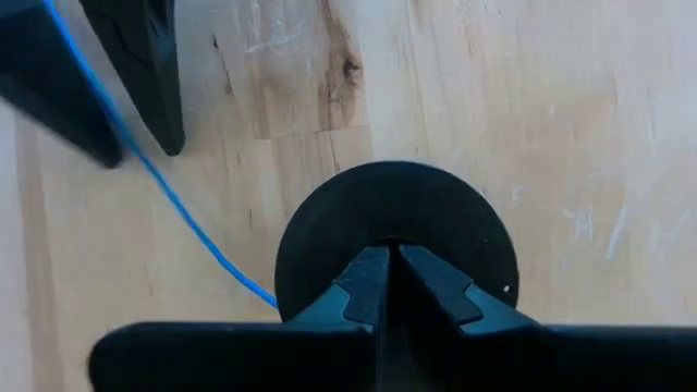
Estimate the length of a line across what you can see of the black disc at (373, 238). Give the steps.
Actual size ≈ 6.8 cm
Edge pixels: (280, 244), (505, 231)
Size in pixels = √((505 − 280)² + (244 − 231)²) = 225 px
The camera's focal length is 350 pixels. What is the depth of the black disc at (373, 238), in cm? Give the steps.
Distance from the camera = focal length × actual size ÷ size in pixels = 350 × 6.8 ÷ 225 = 10.6 cm
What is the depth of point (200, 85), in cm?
11.2
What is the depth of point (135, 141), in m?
0.115
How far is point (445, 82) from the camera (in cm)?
10.9
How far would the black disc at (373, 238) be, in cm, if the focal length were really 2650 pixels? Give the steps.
Distance from the camera = focal length × actual size ÷ size in pixels = 2650 × 6.8 ÷ 225 = 80.1 cm
